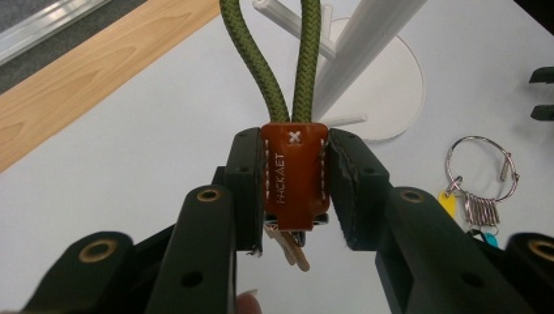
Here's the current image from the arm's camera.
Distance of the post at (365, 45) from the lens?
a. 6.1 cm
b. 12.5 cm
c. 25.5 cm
b.

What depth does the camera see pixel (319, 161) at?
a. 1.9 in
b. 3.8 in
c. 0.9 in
b.

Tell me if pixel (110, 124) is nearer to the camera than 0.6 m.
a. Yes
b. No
a.

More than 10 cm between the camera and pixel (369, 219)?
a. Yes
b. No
b.

